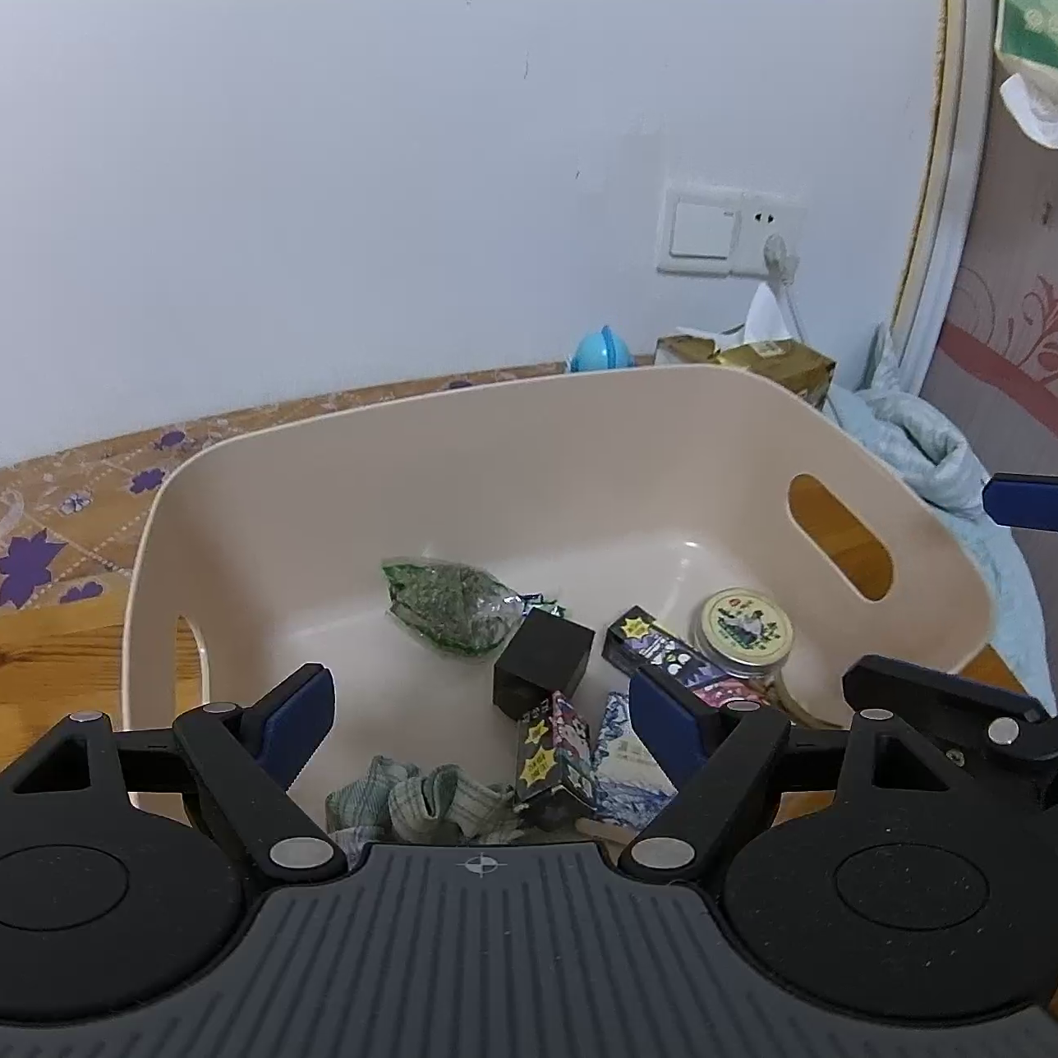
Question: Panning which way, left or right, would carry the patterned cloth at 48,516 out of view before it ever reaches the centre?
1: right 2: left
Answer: 1

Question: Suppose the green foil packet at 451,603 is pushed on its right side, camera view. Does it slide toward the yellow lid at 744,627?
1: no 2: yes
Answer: 1

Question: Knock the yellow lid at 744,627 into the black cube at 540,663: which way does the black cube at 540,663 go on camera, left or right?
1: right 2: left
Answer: 2

